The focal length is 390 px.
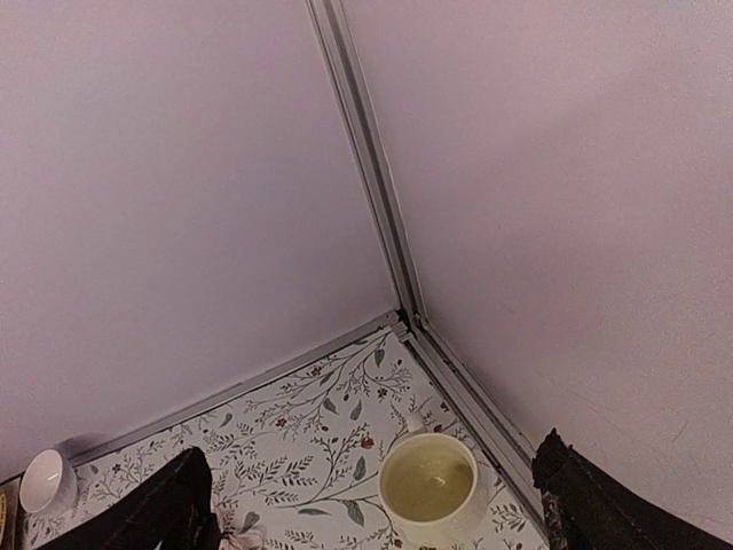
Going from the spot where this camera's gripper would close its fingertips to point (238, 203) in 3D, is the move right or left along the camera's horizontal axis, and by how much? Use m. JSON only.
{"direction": "left", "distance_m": 0.158}

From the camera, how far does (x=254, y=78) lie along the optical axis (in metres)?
0.39

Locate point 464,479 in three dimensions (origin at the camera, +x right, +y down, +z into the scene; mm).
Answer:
(101, 217, 365)

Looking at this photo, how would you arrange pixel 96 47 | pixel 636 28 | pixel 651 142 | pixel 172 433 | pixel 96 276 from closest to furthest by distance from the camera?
pixel 636 28, pixel 651 142, pixel 96 47, pixel 96 276, pixel 172 433

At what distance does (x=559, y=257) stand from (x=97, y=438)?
726 mm

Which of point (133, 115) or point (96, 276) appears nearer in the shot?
point (133, 115)

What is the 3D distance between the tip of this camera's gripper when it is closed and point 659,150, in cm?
16.9

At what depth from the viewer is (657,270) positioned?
160 millimetres

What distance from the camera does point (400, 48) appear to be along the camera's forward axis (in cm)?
30.1

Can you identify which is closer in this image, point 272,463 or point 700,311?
point 700,311

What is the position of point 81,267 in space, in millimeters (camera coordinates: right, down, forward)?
(-360, -7, 400)

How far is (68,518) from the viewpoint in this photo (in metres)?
0.40

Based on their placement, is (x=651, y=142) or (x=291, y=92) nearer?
(x=651, y=142)

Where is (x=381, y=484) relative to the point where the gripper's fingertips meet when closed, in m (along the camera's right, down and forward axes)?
(0.011, 0.136, 0.221)

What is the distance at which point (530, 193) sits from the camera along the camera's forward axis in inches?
9.45

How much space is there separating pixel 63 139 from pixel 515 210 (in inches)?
18.12

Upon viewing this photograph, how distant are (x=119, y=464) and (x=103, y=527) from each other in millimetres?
602

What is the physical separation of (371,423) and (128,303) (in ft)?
1.15

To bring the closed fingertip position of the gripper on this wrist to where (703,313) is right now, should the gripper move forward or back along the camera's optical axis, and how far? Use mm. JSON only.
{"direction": "forward", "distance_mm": 45}

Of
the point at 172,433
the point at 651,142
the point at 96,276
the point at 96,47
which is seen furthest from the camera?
the point at 172,433

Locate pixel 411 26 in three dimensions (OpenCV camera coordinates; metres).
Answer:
(0.034, -0.194, 0.266)

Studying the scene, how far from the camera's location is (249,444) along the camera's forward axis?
47.4cm

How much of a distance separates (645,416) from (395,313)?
0.44 m

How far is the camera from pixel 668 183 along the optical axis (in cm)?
13.5

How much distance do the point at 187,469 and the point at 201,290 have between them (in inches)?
17.31

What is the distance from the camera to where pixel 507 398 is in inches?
16.76

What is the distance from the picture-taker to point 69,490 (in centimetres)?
40.5
